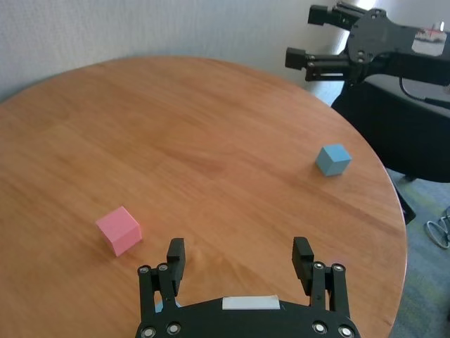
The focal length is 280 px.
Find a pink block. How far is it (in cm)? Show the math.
Position in the image: (121, 229)
Endpoints: (110, 213), (131, 245)
Apparent span = √((131 - 110)² + (245 - 213)²) = 38 px
Physical span ≈ 3.9 cm
Distance = focal length × physical span / apparent span = 280 × 3.9 / 38 = 28.7 cm
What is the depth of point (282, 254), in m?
0.300
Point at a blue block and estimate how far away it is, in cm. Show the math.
Position in the image: (333, 160)
Endpoints: (323, 146), (342, 172)
Apparent span = √((342 - 323)² + (172 - 146)²) = 32 px
Physical span ≈ 4.5 cm
Distance = focal length × physical span / apparent span = 280 × 4.5 / 32 = 39.4 cm
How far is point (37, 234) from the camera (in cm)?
28.5
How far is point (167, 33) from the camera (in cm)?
59.3
